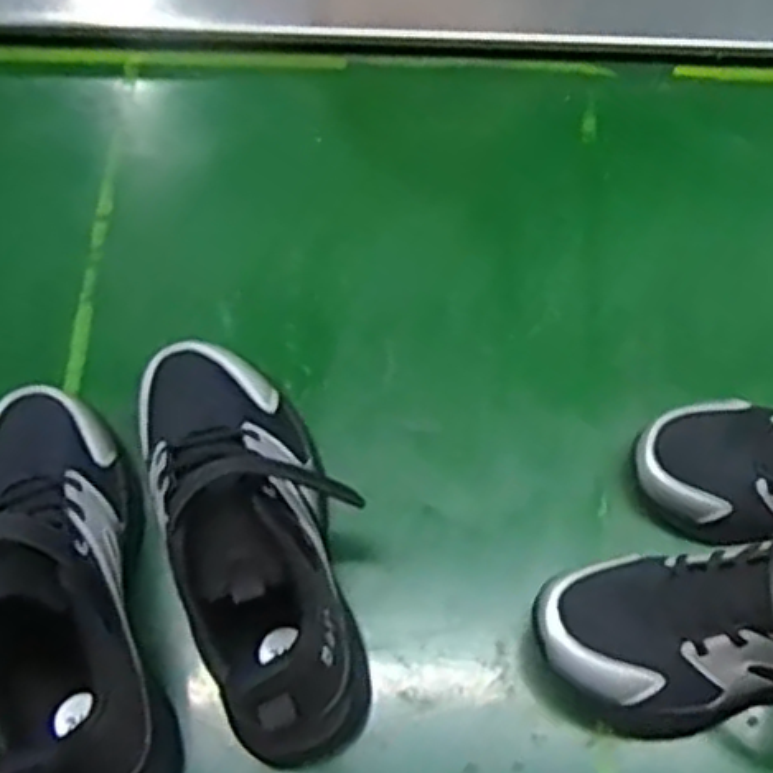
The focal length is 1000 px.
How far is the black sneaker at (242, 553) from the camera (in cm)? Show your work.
Edge pixels: (192, 339), (300, 768)
Physical span parallel to the image plane ≈ 24.4 cm
Apparent span = √((300 − 192)² + (768 − 339)²) = 442 px
Depth = focal length × physical span ÷ apparent span = 1000 × 24.4 ÷ 442 = 55.2 cm
